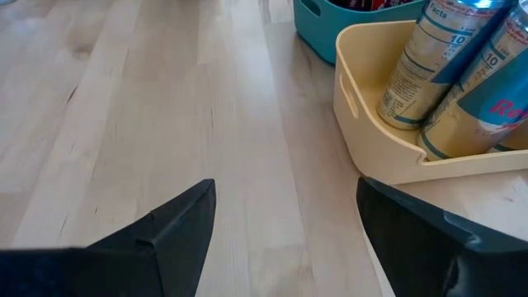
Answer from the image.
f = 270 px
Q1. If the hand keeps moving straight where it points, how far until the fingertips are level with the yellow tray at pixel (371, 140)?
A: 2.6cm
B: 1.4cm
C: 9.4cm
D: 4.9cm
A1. C

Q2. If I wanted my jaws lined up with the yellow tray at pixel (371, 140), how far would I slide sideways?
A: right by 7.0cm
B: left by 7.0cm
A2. A

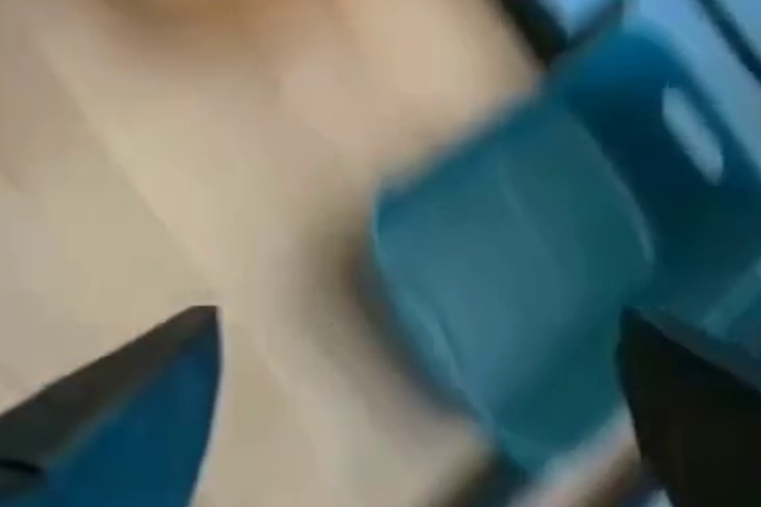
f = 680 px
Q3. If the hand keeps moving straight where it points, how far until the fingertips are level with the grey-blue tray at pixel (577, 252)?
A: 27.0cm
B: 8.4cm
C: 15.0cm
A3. A

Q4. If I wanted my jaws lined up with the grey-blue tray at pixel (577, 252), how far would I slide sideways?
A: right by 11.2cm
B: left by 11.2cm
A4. A

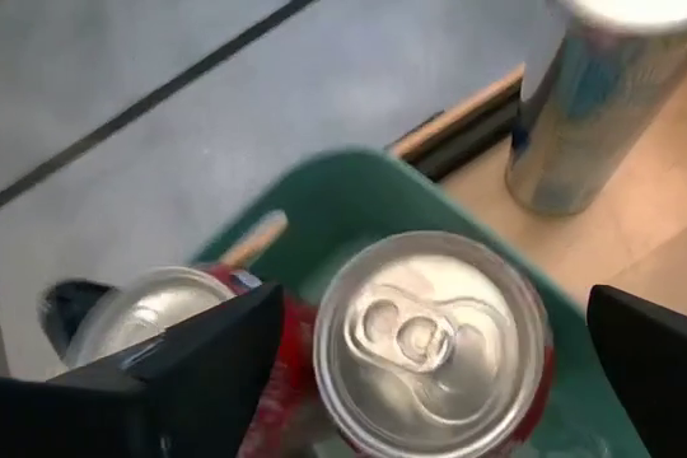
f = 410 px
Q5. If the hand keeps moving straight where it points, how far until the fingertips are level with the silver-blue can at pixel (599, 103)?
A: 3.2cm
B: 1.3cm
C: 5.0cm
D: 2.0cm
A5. C

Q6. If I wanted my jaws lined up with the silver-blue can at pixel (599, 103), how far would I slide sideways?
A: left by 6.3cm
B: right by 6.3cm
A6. B

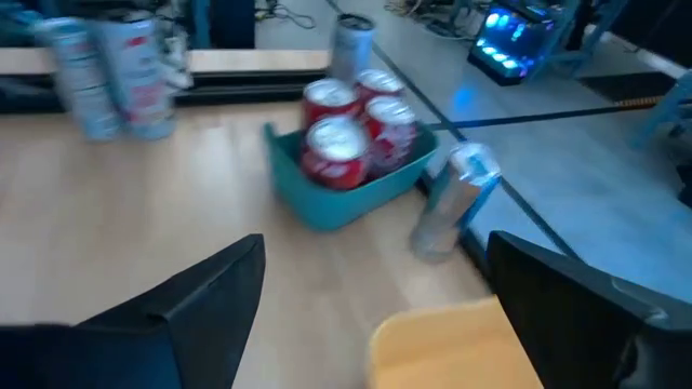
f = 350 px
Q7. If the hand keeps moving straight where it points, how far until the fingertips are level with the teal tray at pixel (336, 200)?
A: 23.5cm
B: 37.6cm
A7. A

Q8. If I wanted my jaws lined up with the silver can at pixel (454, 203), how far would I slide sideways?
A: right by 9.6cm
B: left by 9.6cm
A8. A

